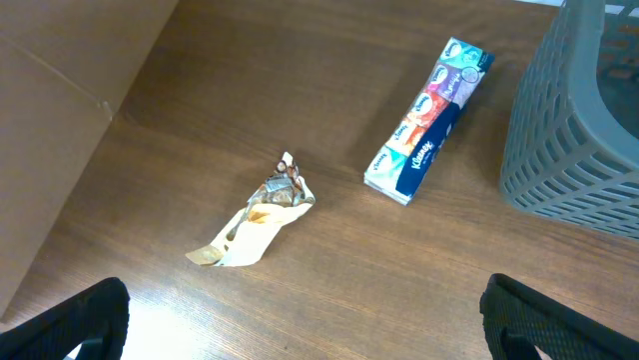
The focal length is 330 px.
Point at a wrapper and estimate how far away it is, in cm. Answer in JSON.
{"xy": [283, 199], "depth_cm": 45.0}
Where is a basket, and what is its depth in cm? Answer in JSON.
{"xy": [569, 181], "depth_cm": 29.4}
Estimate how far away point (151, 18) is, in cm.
64.4
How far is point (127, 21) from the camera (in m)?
0.59
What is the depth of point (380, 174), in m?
0.46
